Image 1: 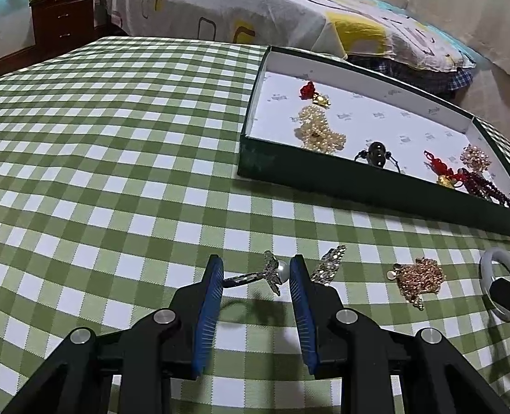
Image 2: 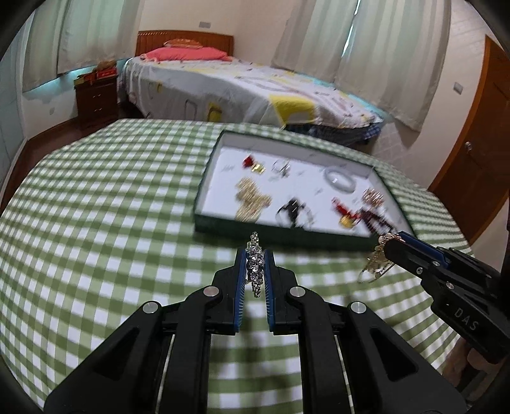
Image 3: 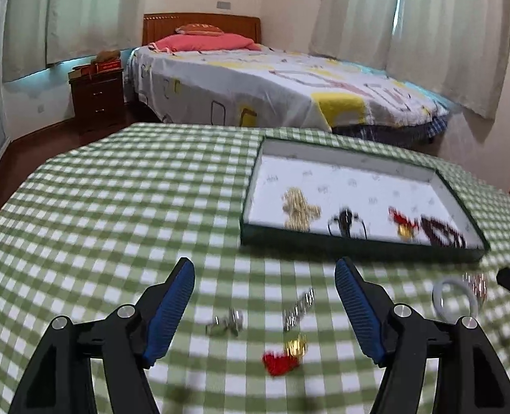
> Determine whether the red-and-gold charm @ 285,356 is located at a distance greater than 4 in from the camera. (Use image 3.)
Yes
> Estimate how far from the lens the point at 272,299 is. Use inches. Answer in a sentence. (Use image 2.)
The camera depth at the point at 272,299 is 3.0 in.
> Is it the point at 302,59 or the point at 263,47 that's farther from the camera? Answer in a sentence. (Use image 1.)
Between the point at 302,59 and the point at 263,47, the object deeper in the scene is the point at 263,47.
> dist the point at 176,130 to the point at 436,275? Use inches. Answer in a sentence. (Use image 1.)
The point at 176,130 and the point at 436,275 sit about 8.9 in from each other.
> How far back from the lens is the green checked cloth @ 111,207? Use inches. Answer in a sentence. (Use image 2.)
From the lens, the green checked cloth @ 111,207 is about 7.9 in away.
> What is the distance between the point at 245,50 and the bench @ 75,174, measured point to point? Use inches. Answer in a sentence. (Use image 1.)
The actual distance between the point at 245,50 and the bench @ 75,174 is close to 11.9 in.
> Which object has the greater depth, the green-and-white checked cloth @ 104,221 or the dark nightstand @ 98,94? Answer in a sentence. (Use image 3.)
Between the green-and-white checked cloth @ 104,221 and the dark nightstand @ 98,94, the more distant from the lens is the dark nightstand.
